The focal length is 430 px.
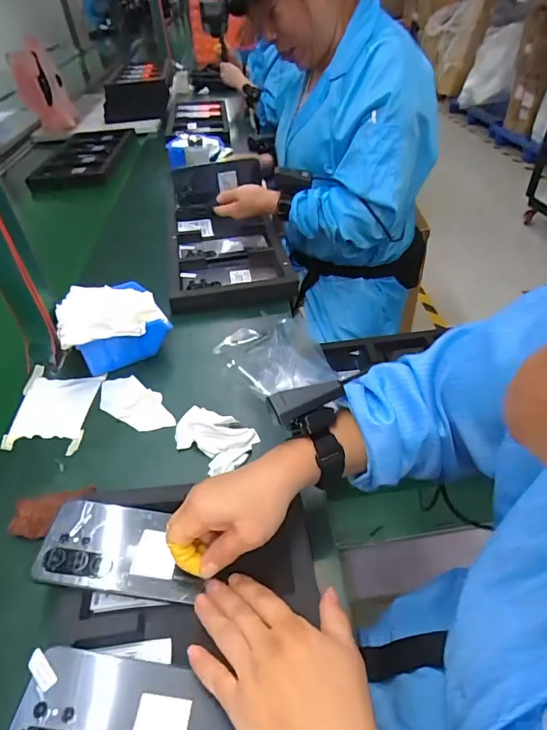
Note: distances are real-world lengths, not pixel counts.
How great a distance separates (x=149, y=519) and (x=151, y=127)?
164.7 centimetres

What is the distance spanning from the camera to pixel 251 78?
1.757 meters

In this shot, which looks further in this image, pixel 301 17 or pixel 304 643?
pixel 301 17

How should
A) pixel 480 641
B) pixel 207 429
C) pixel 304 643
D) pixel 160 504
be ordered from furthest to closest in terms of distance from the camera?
pixel 207 429
pixel 160 504
pixel 304 643
pixel 480 641

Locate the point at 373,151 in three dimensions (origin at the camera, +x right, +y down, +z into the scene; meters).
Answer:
(0.171, -0.366, 0.744)

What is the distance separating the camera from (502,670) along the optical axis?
241mm

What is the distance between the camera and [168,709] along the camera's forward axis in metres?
0.316

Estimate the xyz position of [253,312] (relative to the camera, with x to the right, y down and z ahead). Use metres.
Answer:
(-0.035, -0.090, 0.749)

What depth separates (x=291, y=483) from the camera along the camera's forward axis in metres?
0.374

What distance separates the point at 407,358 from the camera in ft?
1.374

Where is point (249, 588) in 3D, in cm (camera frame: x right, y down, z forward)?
(-2.0, 18.5, 35.8)

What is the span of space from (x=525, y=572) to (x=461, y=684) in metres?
0.085

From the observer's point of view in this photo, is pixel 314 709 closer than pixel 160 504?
Yes

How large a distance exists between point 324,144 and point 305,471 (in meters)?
0.654

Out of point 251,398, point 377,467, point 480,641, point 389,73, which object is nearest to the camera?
point 480,641

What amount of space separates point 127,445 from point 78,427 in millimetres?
74

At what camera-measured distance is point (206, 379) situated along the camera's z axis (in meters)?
0.612

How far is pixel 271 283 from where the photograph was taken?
0.746 m

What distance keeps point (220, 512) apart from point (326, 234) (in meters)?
0.617

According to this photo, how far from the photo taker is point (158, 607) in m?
0.386

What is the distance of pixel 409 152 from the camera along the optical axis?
756mm

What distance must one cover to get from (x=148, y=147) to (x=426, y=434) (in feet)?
5.296
